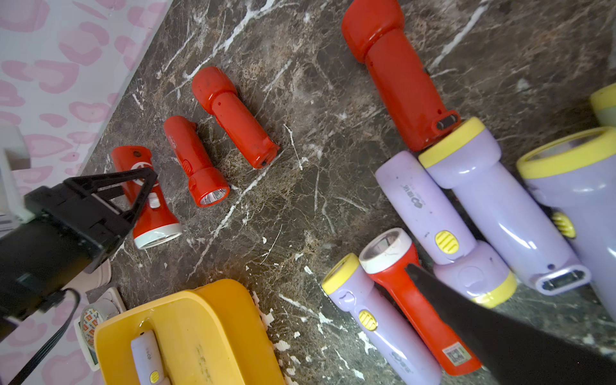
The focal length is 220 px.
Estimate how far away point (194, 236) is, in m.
0.32
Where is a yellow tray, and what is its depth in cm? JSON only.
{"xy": [215, 345], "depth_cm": 32.7}
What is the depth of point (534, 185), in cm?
14.2
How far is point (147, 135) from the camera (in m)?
0.35
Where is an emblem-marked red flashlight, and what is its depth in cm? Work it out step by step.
Pixel: (208, 186)
Endpoints: (173, 116), (216, 203)
Apparent size = sqrt((216 - 173)**2 + (203 - 116)**2) = 97 px
True size ~ 12.5 cm
Depth = focal length * true size / apparent size = 220 * 12.5 / 97 = 28.4 cm
